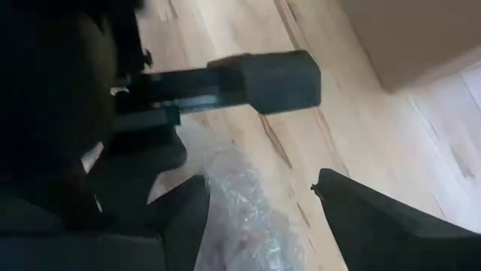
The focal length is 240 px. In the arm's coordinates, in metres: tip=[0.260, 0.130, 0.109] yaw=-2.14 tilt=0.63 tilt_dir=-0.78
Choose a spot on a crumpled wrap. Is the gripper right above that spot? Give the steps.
Crumpled wrap: pixel (243, 207)
Spot straight below the gripper: (231, 189)
Gap right in the picture ≈ 0.012 m
Gap up in the picture ≈ -0.016 m
Picture right, in the arm's axes = (cos(yaw), sin(yaw)) = (cos(-2.14), sin(-2.14)) = (-0.539, -0.842)
Picture up, in the arm's axes = (-sin(yaw), cos(yaw)) = (0.842, -0.539)
Move = gap right · picture right + gap up · picture up = 0.012 · (-0.539, -0.842) + (-0.016) · (0.842, -0.539) = (-0.020, -0.001) m
Target = tip + move = (0.260, 0.130) + (-0.020, -0.001) = (0.240, 0.129) m
Distance to move = √((-0.020)² + (-0.001)²) = 0.02002 m
Lined up (within 0.02 m)? 0.02002 ≥ 0.02, so no
